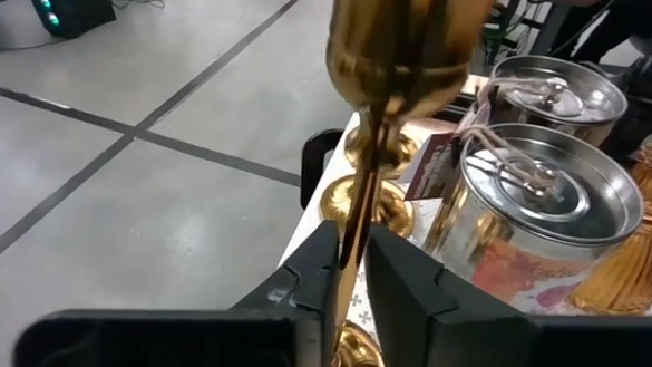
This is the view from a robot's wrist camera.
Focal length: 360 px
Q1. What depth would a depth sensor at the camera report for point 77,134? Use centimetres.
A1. 180.2 centimetres from the camera.

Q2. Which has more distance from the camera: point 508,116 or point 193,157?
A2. Probably point 193,157.

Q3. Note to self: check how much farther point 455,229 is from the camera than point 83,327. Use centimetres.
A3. Close to 13.9 centimetres.

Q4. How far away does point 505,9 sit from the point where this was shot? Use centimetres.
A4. The depth is 241.1 centimetres.

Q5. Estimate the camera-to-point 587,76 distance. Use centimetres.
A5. Point 587,76 sits about 23.3 centimetres away.

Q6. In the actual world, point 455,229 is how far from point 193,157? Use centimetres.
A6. Looks like 170.4 centimetres.

